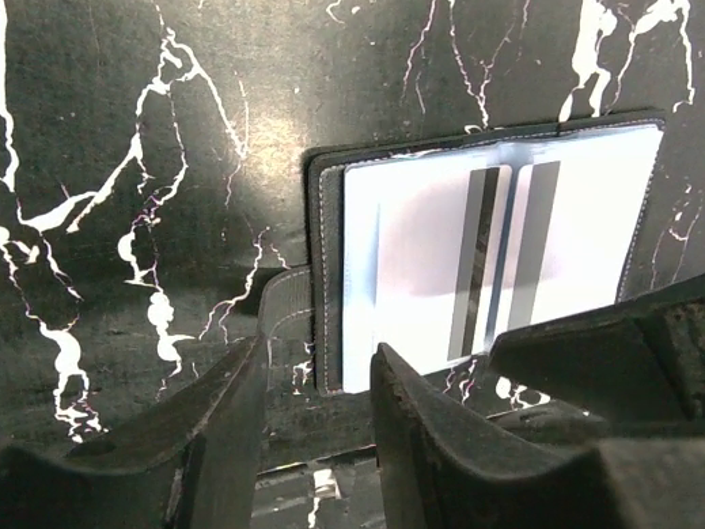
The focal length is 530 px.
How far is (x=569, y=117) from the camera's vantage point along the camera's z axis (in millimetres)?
215

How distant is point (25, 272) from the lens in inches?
6.22

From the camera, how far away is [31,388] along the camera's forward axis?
0.572ft

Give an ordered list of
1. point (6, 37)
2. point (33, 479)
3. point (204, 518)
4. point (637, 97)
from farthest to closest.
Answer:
point (637, 97) > point (6, 37) > point (204, 518) > point (33, 479)

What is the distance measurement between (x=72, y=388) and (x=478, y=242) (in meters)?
0.159

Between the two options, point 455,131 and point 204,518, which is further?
point 455,131

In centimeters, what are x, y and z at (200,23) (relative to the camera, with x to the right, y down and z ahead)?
(-4.3, -6.8, 14.9)

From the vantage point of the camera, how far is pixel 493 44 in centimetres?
18.8

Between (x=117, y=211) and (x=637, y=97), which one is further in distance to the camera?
(x=637, y=97)

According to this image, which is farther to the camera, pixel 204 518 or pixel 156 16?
pixel 156 16

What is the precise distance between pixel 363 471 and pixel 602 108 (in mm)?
195

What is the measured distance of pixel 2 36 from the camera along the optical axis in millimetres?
132

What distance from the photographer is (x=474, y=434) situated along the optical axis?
0.082m

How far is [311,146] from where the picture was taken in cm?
17.8

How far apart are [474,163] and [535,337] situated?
0.214 feet

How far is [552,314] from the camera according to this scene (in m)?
0.245

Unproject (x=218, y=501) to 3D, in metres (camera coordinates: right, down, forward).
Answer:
(-0.022, 0.039, 0.086)

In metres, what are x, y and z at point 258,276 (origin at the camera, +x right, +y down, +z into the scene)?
(-0.034, 0.004, 0.191)

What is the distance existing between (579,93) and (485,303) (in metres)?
0.089

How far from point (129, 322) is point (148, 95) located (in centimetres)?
7.6

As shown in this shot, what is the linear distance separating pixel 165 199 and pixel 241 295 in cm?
4.5

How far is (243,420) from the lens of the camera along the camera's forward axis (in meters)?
0.110

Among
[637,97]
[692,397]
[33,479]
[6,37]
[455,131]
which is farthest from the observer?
[637,97]
